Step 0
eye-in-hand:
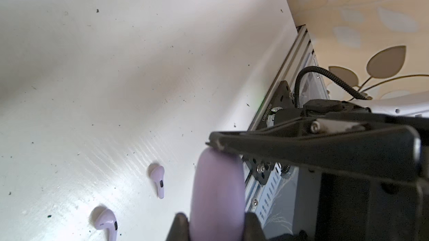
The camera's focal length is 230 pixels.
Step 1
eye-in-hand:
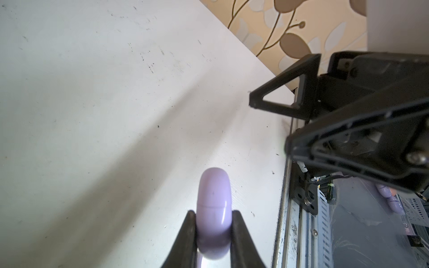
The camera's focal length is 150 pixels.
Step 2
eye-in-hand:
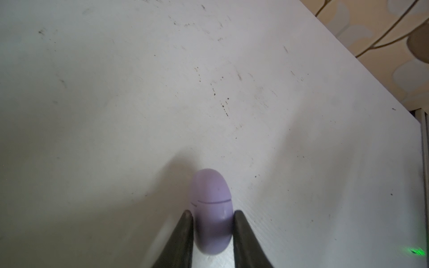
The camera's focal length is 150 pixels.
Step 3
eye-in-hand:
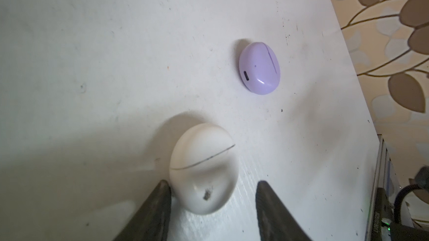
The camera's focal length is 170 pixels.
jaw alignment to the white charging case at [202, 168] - 0.2 in left / 0.5 in up.
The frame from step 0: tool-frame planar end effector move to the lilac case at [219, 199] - 0.1 in right / 0.8 in up.
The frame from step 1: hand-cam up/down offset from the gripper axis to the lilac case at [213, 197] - 0.9 in up.
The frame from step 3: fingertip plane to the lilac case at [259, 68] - 3.2 in.
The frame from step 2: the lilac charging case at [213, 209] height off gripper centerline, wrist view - 0.5 in up.
